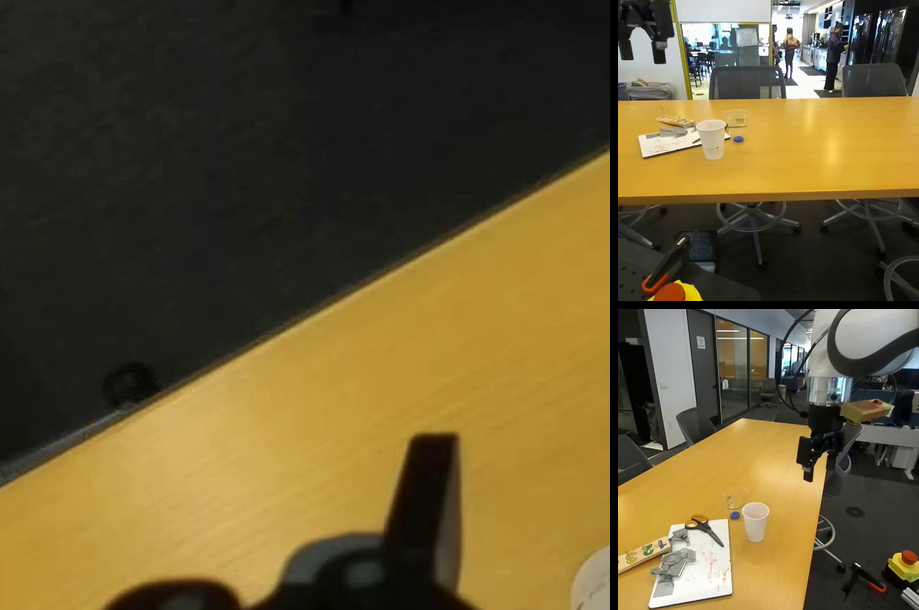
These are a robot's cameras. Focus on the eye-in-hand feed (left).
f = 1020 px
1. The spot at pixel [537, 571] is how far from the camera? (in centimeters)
about 49.0 cm
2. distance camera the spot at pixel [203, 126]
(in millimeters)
about 1551 mm
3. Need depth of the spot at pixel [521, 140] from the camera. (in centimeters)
about 144.0 cm
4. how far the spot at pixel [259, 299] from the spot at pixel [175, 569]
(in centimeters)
about 106.3 cm
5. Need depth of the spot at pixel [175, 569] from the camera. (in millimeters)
about 524 mm
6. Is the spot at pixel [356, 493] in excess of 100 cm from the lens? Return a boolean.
false
